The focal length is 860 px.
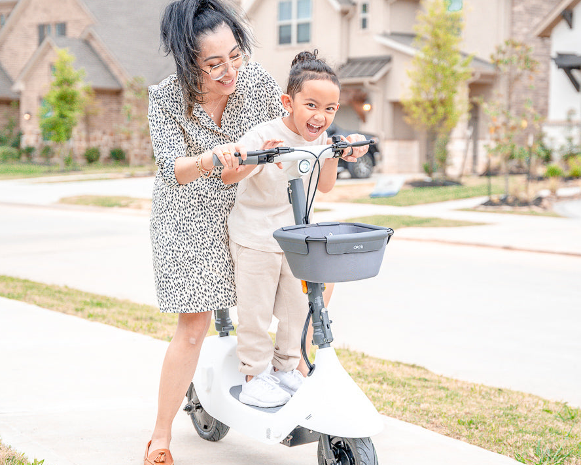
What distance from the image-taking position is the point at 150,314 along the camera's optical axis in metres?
7.16

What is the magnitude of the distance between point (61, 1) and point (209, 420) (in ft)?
131

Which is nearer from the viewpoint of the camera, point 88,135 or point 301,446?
point 301,446

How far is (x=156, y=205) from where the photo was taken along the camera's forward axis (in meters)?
3.71

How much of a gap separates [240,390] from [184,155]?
1.07m

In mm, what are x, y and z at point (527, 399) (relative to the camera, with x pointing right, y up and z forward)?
(1369, -967, 4902)

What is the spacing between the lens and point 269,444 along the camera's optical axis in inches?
138

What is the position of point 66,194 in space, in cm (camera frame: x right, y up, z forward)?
(-599, 101, 2304)

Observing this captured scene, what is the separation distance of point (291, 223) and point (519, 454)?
1526mm

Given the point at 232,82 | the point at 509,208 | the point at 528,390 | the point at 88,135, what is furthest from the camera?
the point at 88,135

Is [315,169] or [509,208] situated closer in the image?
[315,169]

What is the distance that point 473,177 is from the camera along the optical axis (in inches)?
1074

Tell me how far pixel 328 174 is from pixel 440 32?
20581 mm

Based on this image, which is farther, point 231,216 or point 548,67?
point 548,67

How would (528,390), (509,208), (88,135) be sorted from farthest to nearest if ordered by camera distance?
(88,135) > (509,208) > (528,390)

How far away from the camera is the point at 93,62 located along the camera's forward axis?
38.0 meters

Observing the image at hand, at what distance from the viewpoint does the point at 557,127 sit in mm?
26359

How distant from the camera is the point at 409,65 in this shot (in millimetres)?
28005

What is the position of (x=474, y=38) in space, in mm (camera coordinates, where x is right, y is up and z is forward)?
(6194, 6511, 28807)

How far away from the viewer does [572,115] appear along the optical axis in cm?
2578

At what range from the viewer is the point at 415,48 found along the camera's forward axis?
91.4 feet

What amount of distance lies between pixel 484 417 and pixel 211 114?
7.04ft

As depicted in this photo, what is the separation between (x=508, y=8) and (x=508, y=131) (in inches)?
434
